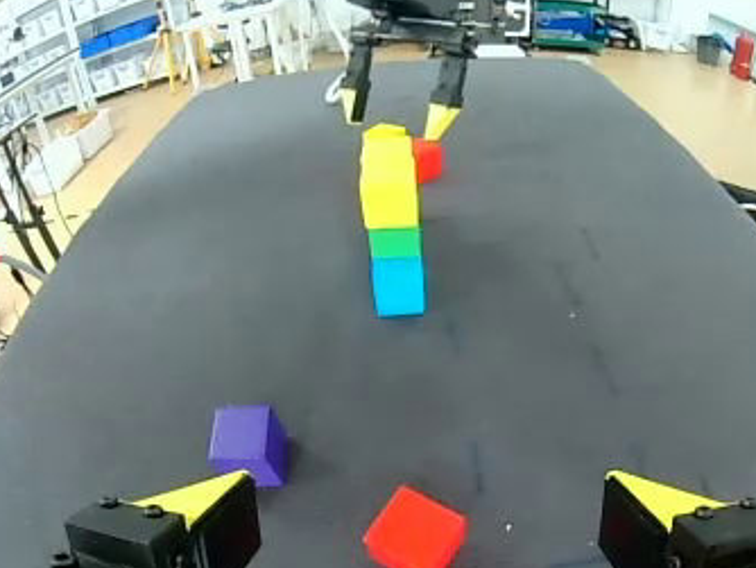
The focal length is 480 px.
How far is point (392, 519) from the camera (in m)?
0.18
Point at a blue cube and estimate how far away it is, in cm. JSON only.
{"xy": [399, 295], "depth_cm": 29.2}
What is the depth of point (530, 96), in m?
0.59
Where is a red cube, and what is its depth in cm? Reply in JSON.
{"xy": [415, 537], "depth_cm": 17.2}
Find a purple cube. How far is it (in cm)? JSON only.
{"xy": [247, 440], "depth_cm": 20.2}
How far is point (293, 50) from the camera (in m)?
2.90
